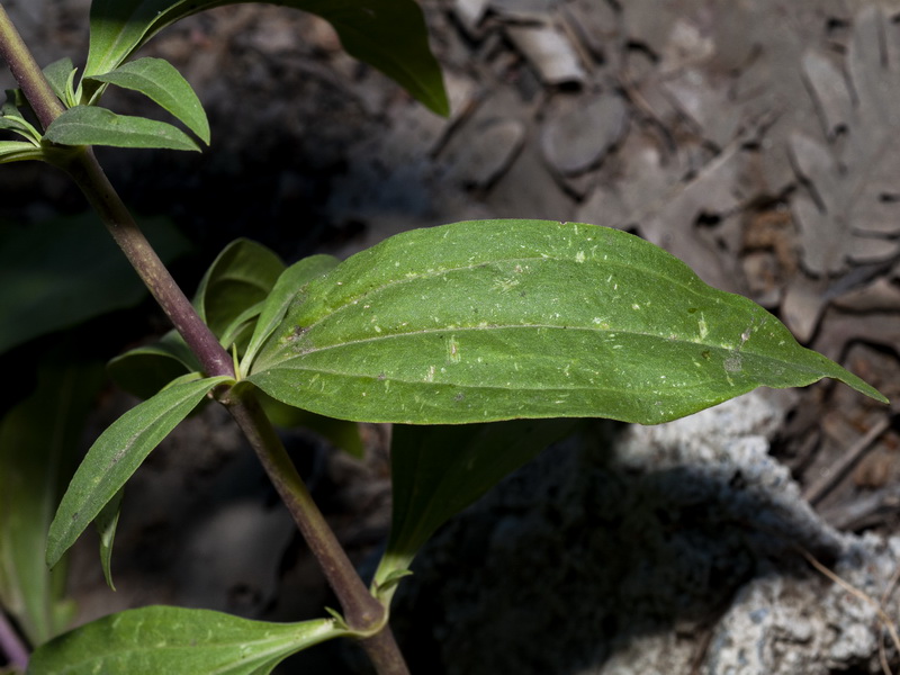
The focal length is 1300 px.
The depth of the green leaf @ (525, 333) is 180 millimetres.
The width across the green leaf @ (525, 333) works out to 27 millimetres.
The length of the green leaf @ (525, 333) is about 85 millimetres.
